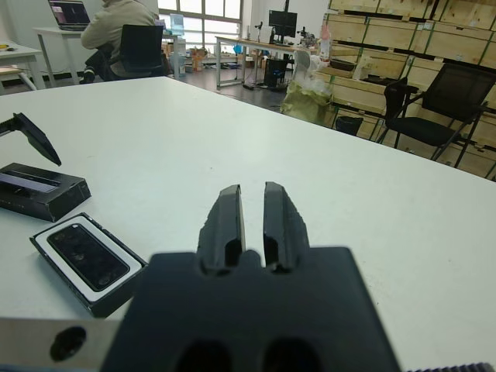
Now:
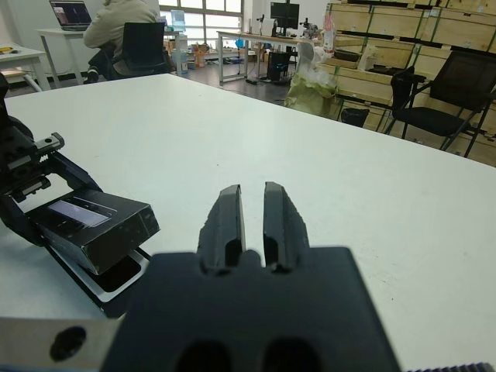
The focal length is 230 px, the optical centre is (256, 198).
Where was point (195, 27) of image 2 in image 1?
[194, 31]
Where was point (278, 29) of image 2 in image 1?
[276, 36]
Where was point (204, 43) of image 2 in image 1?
[202, 47]
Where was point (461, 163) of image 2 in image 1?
[452, 173]
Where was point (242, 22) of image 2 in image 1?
[240, 29]
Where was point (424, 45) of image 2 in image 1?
[417, 57]
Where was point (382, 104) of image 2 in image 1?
[376, 113]
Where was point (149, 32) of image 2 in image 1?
[148, 35]
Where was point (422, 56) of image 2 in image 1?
[415, 67]
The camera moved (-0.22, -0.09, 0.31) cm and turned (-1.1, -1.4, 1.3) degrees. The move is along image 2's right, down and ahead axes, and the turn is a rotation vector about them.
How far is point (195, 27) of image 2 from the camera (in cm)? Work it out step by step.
Same point in image 1: (194, 31)
Lens distortion: small
With the camera's turn undone = (194, 31) rotated by (1.1, 1.4, -1.3) degrees = (195, 27)
Disparity in x = 195 − 195 = 0 px, too small to triangulate
Depth ≈ 426.9 cm
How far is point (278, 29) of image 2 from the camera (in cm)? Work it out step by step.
Same point in image 1: (276, 36)
Lens distortion: small
With the camera's turn undone = (276, 36) rotated by (1.1, 1.4, -1.3) degrees = (278, 28)
Disparity in y = 28 − 29 = -1 px, too small to triangulate
Depth ≈ 341.5 cm
